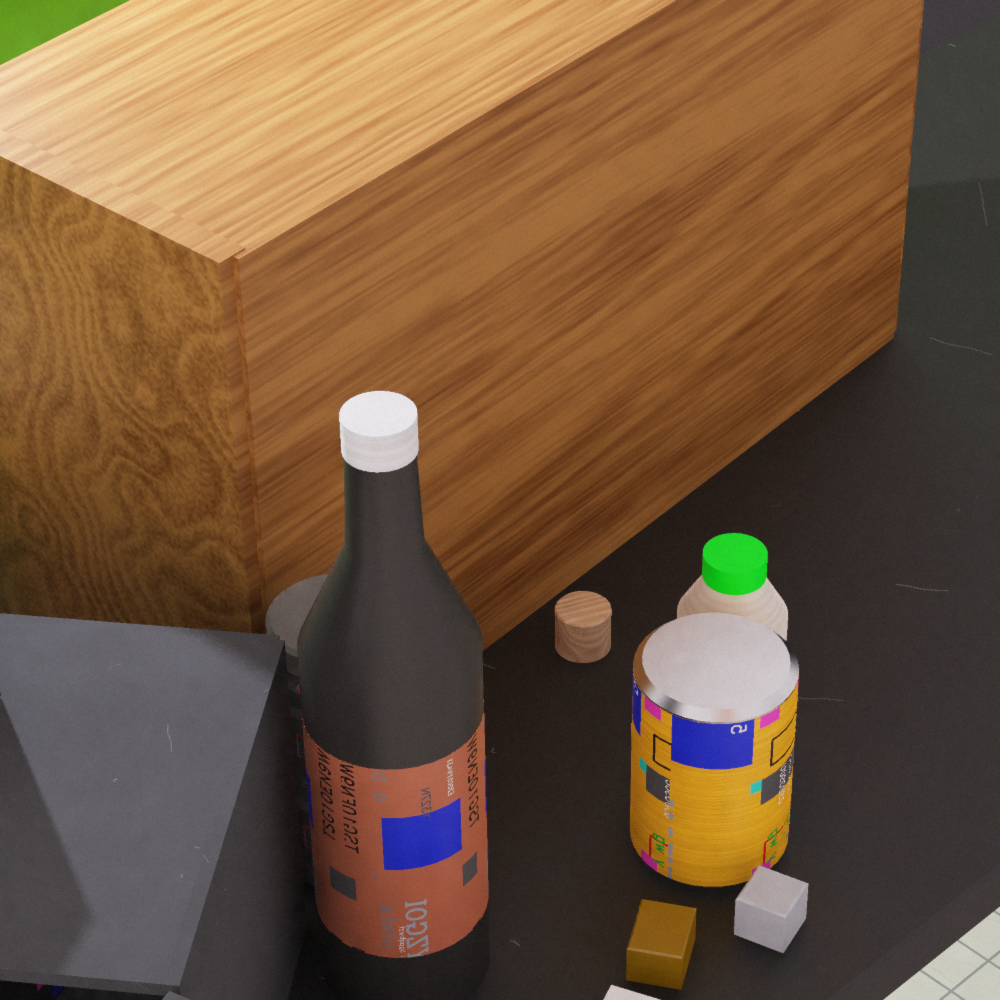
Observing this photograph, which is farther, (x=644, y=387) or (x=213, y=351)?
(x=644, y=387)

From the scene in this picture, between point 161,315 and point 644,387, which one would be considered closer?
point 161,315

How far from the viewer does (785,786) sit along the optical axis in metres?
1.29

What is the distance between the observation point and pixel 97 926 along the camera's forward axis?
106.6 cm

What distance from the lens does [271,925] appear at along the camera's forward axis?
3.974 ft

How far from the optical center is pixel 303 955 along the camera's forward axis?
1.28 metres

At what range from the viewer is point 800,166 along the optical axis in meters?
1.50

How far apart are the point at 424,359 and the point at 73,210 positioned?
7.07 inches

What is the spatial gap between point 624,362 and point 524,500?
0.292 ft

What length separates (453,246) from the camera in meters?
1.29

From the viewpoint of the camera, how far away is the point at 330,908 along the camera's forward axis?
4.030 ft

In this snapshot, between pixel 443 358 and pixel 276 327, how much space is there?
12.6cm

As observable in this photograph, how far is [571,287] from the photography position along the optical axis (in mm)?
1377

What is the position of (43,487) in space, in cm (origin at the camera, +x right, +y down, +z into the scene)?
(-21.7, -0.6, 135.5)

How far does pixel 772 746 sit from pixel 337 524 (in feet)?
0.73

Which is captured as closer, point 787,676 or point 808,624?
point 787,676

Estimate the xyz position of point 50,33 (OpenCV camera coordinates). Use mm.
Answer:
(-274, -284, 1736)

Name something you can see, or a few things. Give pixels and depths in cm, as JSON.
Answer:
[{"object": "block", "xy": [661, 944], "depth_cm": 125.6}, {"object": "bottle", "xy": [394, 737], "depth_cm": 114.9}]
